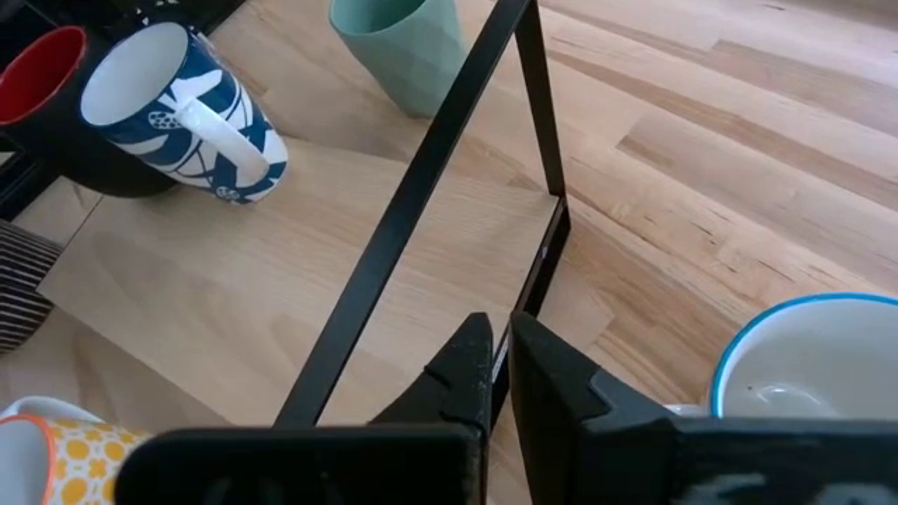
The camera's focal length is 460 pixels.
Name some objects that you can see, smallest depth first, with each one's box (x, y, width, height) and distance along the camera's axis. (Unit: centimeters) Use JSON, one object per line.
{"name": "black metal frame shelf", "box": [275, 0, 295, 426], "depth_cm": 13.2}
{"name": "white mug with blue rim", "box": [668, 293, 230, 126], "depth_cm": 18.1}
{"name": "yellow floral mug", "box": [0, 414, 150, 91], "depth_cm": 24.3}
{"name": "white mug with blue rim", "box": [80, 22, 208, 181], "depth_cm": 25.3}
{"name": "green faceted cup", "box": [330, 0, 136, 118], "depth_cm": 31.6}
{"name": "black mug with red interior", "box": [0, 27, 175, 171], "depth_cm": 33.7}
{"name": "black and white striped cup", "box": [0, 222, 62, 133], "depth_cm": 42.8}

